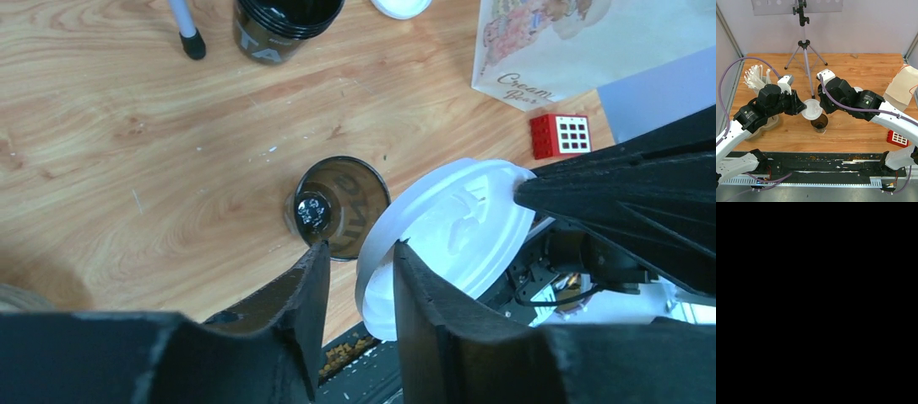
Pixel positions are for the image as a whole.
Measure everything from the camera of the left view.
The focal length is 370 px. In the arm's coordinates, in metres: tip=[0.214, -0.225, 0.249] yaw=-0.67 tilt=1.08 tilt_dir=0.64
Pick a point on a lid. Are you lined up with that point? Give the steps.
Lid: at (457, 229)
Going straight down, the gripper lands at: (361, 248)
Gap right in the image ≈ 0.044 m
Gap up in the image ≈ 0.009 m
Image right, in the arm's axes = (cos(yaw), sin(yaw)) = (cos(-0.67), sin(-0.67)) = (0.784, -0.621)
Image up, in the arm's axes = (-sin(yaw), cos(yaw)) = (0.621, 0.784)
Move = gap right * image right + gap up * image up = 0.044 * (0.784, -0.621) + 0.009 * (0.621, 0.784) = (0.040, -0.020) m
Goal = tip + move = (0.214, -0.225) + (0.040, -0.020) = (0.254, -0.245) m
Length of the move = sqrt(0.040^2 + (-0.020)^2) = 0.045 m
Lined up (within 0.02 m)? 0.045 >= 0.02, so no
